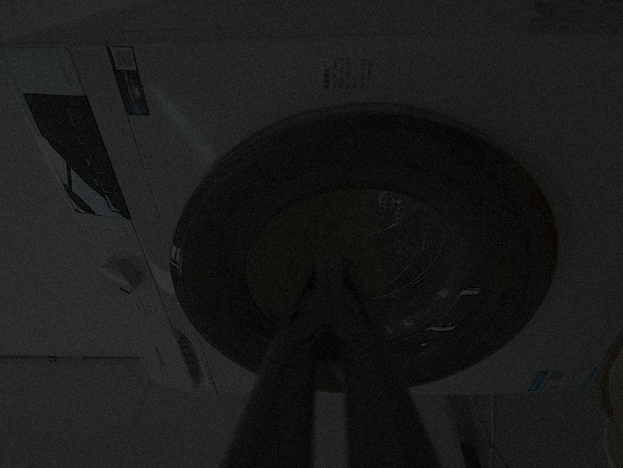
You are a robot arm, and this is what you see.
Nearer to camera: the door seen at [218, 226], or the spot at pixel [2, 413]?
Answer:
The door seen at [218, 226].
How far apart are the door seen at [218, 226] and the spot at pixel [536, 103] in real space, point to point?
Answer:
14.4 inches.
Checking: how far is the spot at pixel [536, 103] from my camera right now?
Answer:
15.3 inches.
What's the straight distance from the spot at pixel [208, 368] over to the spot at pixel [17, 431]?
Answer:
44.1 inches.
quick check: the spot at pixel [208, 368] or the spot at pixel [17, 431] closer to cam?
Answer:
The spot at pixel [208, 368].
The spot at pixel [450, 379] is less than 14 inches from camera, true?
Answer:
No.
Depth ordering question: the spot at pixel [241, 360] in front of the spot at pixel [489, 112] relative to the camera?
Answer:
No.
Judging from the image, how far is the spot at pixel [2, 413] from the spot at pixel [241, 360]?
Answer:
51.8 inches.
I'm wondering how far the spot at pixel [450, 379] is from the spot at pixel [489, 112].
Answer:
19.1 inches.
